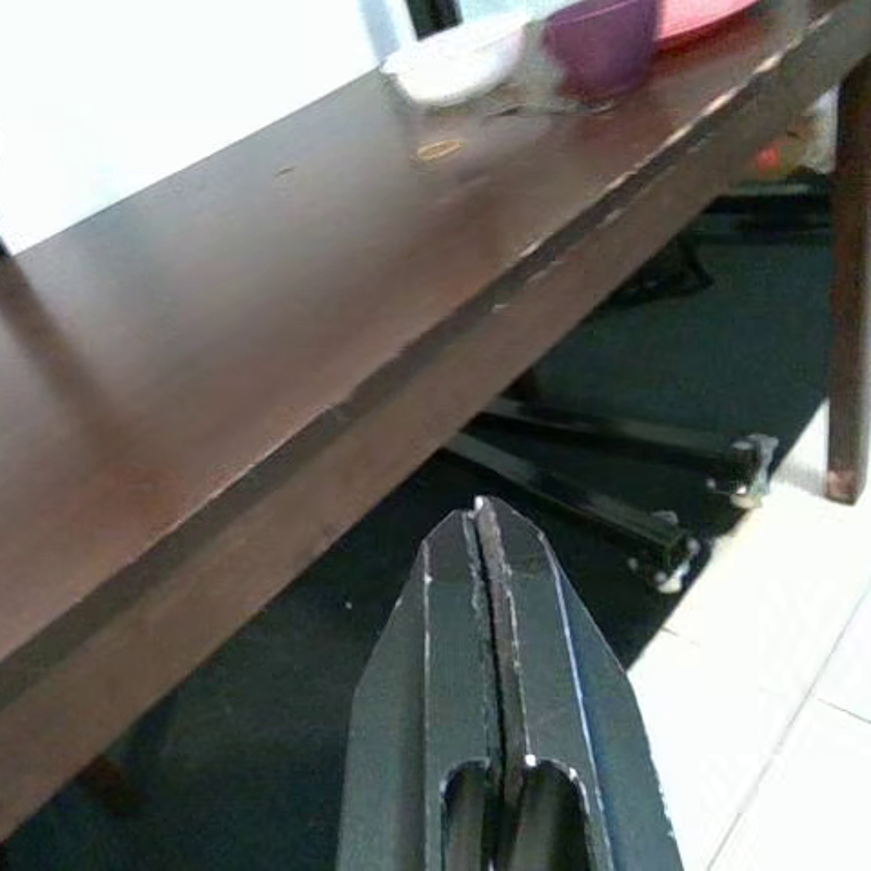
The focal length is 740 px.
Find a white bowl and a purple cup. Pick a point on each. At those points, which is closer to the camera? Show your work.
White bowl: at (465, 62), depth ≈ 70.4 cm
Purple cup: at (601, 40), depth ≈ 58.0 cm
Compare the depths: 58.0 < 70.4
Closer to the camera: purple cup
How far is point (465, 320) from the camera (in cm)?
39.6
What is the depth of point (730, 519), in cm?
101.0
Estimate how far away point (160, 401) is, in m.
0.411
